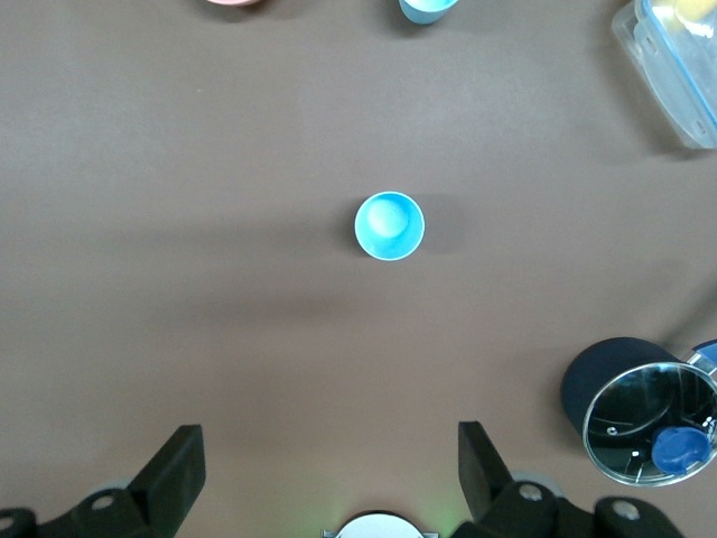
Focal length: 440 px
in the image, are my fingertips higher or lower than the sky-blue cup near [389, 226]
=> Lower.
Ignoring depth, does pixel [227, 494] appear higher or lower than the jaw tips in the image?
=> Lower.
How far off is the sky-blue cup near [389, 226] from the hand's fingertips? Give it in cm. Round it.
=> About 40 cm.
